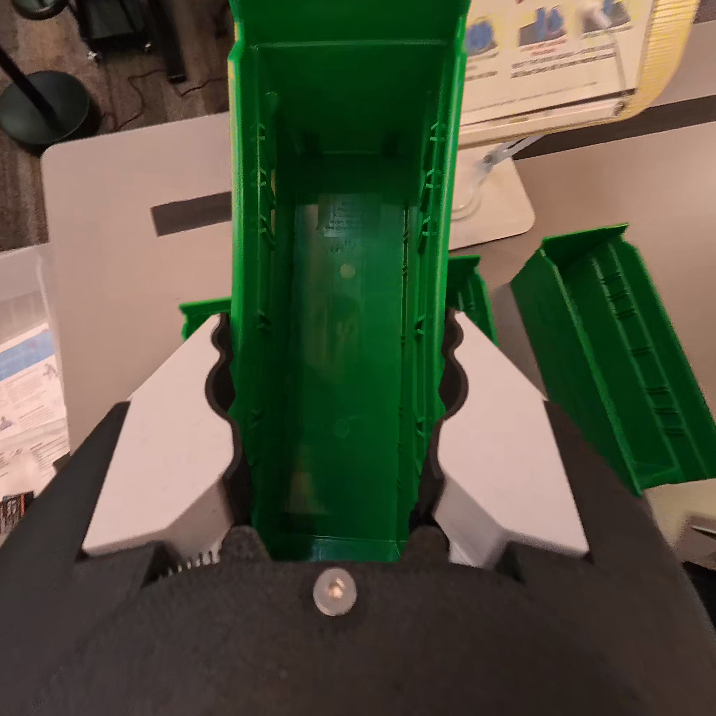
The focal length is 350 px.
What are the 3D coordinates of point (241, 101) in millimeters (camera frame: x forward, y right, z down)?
(141, -50, -108)

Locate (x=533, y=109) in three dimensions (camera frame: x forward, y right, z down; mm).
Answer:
(343, 167, -242)

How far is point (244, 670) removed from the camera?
4.3cm

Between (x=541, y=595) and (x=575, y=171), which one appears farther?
(x=575, y=171)

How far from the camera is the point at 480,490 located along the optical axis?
0.069 m

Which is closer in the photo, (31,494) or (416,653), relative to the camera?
(416,653)

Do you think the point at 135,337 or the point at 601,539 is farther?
the point at 135,337

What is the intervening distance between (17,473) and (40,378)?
0.162m

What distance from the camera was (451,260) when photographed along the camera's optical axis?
38.9 cm

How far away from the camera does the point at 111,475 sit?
67mm

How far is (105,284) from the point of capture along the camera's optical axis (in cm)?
44.8

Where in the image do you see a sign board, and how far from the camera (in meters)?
(553, 19), 0.311 meters

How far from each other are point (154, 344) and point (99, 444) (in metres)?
0.425

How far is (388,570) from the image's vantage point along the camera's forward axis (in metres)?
0.053

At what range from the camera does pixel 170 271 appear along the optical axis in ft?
1.509

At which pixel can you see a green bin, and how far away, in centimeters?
[345,200], 22.4 centimeters

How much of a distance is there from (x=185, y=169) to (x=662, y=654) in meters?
0.618

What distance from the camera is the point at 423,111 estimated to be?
0.637ft

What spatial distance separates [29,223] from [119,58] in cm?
88.2
